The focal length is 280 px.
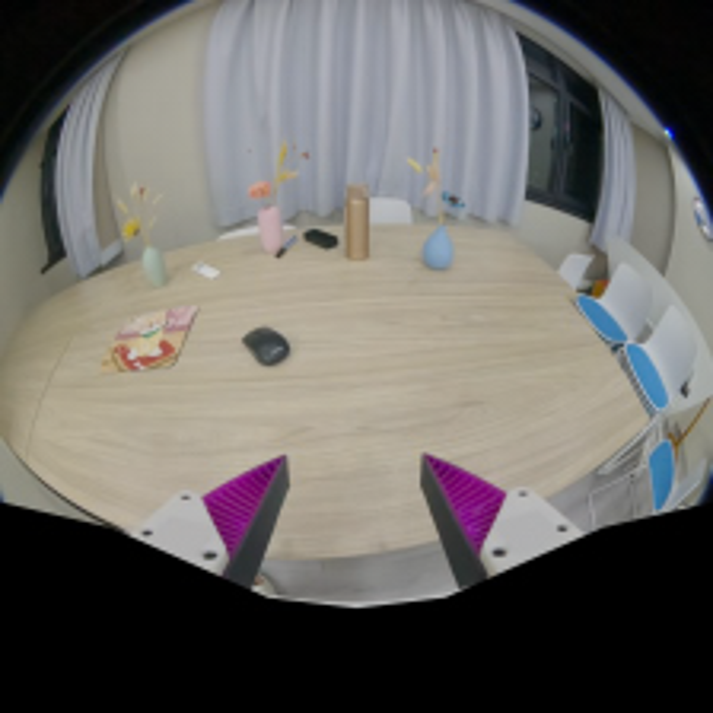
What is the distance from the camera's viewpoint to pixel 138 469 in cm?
30.2

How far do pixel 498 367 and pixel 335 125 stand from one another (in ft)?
3.99

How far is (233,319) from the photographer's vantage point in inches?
21.94

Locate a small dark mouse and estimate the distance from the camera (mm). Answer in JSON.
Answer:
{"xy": [265, 345], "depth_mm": 460}

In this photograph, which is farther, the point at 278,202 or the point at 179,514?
the point at 278,202

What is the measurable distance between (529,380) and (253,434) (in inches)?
19.41

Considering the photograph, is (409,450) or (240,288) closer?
(409,450)

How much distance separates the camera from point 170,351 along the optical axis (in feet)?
1.57

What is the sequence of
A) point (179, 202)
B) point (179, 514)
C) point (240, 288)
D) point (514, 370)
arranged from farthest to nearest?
point (179, 202), point (240, 288), point (514, 370), point (179, 514)

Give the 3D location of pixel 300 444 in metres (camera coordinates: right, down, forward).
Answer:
(-0.078, 0.122, 0.367)

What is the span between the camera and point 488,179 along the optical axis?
117.8cm

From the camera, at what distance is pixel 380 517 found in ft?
0.98

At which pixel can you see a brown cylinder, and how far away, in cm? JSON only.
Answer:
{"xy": [358, 227], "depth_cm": 67.6}

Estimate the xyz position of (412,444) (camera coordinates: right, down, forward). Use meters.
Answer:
(0.077, 0.124, 0.372)

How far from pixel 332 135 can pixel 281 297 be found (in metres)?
0.92

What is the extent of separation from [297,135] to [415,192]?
673 millimetres

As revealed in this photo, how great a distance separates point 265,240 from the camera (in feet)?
2.46

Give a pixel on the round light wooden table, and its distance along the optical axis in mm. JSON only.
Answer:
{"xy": [383, 399], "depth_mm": 426}

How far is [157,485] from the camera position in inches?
11.50

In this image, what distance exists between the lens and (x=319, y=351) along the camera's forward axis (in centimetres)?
49.6
